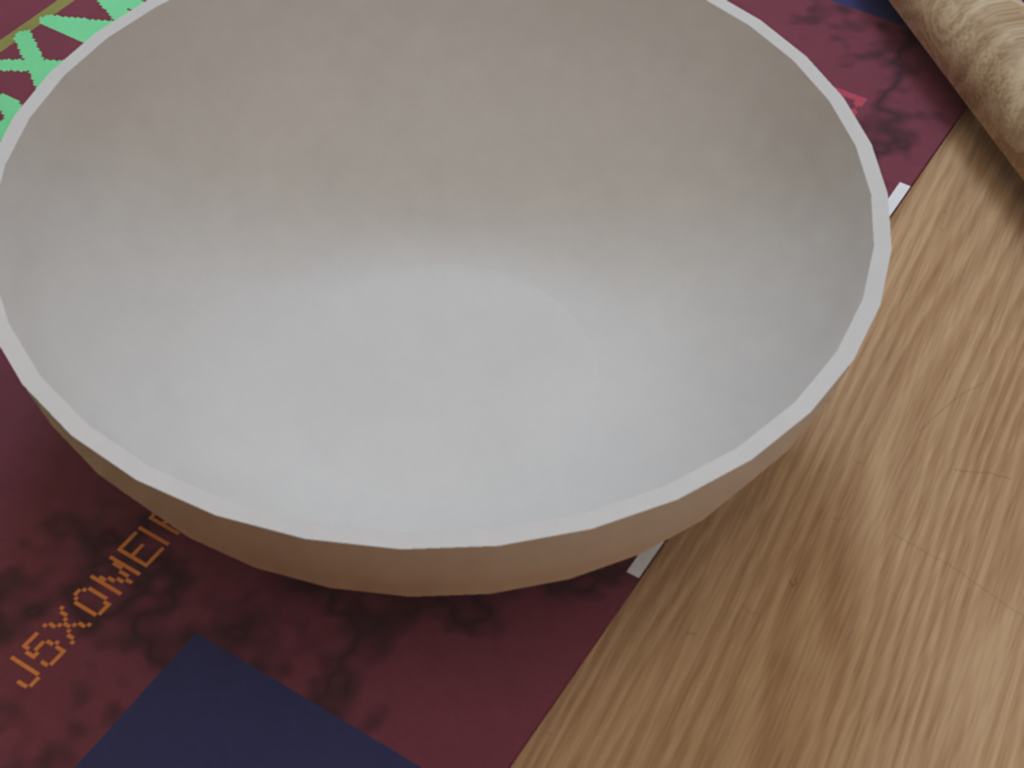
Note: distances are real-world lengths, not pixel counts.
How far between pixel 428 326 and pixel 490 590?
0.094 meters

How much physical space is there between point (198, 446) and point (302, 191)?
0.236ft

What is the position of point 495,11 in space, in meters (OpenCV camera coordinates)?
(-0.004, -0.081, 0.333)

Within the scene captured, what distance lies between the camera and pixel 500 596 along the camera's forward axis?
282 mm

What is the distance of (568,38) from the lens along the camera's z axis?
0.333 m

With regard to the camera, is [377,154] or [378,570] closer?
[378,570]

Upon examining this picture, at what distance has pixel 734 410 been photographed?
288mm

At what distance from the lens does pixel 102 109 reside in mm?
303

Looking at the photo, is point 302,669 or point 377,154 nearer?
point 302,669

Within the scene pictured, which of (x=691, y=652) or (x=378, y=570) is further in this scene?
(x=691, y=652)

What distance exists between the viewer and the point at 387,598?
281 mm

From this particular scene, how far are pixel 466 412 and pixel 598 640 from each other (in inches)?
2.18

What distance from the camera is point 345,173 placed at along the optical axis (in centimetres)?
33.8

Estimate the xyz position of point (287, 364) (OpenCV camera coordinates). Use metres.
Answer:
(-0.046, -0.004, 0.314)

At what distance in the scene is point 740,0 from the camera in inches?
16.10

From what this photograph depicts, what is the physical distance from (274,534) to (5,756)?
0.075 metres

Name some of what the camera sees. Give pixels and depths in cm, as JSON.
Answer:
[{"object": "bowl", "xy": [436, 275], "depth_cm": 33.2}]

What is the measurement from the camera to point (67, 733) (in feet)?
0.860
